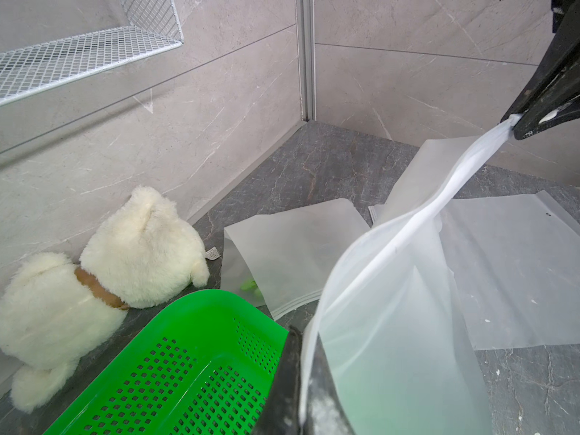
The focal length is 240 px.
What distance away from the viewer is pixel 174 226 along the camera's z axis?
35.0 cm

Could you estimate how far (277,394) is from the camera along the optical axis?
0.07 meters

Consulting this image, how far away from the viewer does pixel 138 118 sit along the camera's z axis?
0.38 metres

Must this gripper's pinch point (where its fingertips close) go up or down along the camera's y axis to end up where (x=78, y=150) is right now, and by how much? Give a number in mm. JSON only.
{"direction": "up", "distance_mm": 131}

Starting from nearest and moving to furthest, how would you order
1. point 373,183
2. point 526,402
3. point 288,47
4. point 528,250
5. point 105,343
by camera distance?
point 526,402, point 105,343, point 528,250, point 373,183, point 288,47

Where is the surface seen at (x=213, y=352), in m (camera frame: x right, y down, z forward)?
(-0.096, 0.161, 0.323)

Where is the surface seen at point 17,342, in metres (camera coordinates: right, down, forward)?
(-0.304, 0.131, 0.296)

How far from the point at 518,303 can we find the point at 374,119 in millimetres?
524

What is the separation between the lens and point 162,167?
17.33 inches

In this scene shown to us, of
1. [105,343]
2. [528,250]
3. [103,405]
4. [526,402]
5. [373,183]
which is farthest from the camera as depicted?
[373,183]

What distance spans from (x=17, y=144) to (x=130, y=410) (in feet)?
1.00

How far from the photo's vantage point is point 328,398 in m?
0.07

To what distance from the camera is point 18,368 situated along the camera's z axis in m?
0.31

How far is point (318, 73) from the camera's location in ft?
2.27

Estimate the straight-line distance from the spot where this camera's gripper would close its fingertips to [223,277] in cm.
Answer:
33.2

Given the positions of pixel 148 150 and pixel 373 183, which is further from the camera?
pixel 373 183

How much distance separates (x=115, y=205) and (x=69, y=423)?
0.27 metres

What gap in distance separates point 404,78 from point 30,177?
28.02 inches

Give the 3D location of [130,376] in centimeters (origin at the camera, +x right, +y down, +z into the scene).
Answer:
(-15.9, 14.8, 25.9)

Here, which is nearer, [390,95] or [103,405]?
[103,405]

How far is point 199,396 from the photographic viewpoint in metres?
0.31

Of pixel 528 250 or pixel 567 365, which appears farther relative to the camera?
pixel 528 250

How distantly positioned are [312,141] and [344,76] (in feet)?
0.64

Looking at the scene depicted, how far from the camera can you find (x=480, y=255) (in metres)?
0.39

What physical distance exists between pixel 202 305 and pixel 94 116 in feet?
0.92

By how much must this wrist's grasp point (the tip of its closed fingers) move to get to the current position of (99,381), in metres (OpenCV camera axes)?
(-0.181, 0.096, 0.146)

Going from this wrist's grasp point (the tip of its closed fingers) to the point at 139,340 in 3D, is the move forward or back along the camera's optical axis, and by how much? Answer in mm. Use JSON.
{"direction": "forward", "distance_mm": 169}
